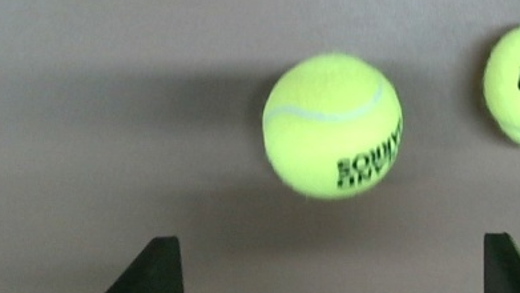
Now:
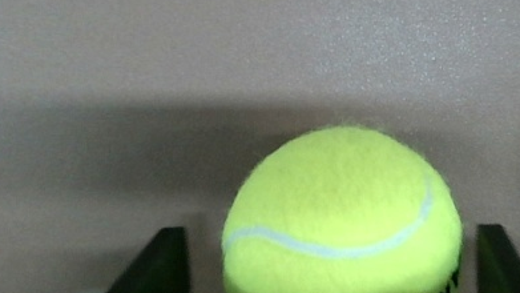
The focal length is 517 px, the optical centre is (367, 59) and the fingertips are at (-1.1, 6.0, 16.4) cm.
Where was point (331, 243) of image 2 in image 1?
[323, 113]
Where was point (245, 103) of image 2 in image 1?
[273, 43]
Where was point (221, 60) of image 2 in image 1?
[256, 15]
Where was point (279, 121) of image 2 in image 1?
[295, 56]
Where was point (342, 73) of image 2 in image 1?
[334, 23]
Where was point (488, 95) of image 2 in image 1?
[430, 37]
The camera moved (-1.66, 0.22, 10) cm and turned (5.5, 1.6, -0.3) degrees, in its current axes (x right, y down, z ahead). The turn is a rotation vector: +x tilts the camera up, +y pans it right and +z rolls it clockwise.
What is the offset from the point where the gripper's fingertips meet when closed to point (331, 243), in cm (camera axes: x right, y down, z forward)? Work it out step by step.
In image 1: (323, 113)
Lens distortion: small
Corrected for the turn = (323, 113) rotated by (-5.5, -1.6, 0.3) degrees = (307, 164)
Disparity in y = 164 - 243 = -79 px
Pixels from centre = 164 - 59 = 105 px
Depth = (focal length * move down - pixels from centre * move ahead) / disparity = (517 * 0.22 - 105 * 10) / (-79) = (113.74 - 1050) / (-79) = -936.26 / (-79) = 11.9 cm
Right of the camera = (x - centre x) * depth / focal length = (331 - 367) * 11.9 / 517 = -0.8 cm
Down from the camera = (y - centre y) * depth / focal length = (243 - 59) * 11.9 / 517 = 4.2 cm
Offset = (right, down, depth) - fingertips = (-0.8, 4.2, 11.9) - (-1.1, 6.0, 16.4) = (0.3, -1.8, -4.5) cm
Would the fingertips close on that exact spot? no
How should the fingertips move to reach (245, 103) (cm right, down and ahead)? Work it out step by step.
In image 1: (273, 43)
Lens distortion: small
Corrected for the turn = (273, 43) rotated by (-5.5, -1.6, 0.3) degrees = (258, 92)
Disparity in x = 258 - 245 = 13 px
Pixels from centre = 258 - 367 = -109 px
Depth = (focal length * move right - pixels from centre * move ahead) / disparity = (517 * (-1.66) - (-109) * 10) / 13 = (-858.22 - (-1090)) / 13 = 231.78 / 13 = 17.8 cm
Right of the camera = (x - centre x) * depth / focal length = (245 - 367) * 17.8 / 517 = -4.2 cm
Down from the camera = (y - centre y) * depth / focal length = (103 - 59) * 17.8 / 517 = 1.5 cm
Offset = (right, down, depth) - fingertips = (-4.2, 1.5, 17.8) - (-1.1, 6.0, 16.4) = (-3.1, -4.5, 1.4) cm
Would the fingertips close on that exact spot? no
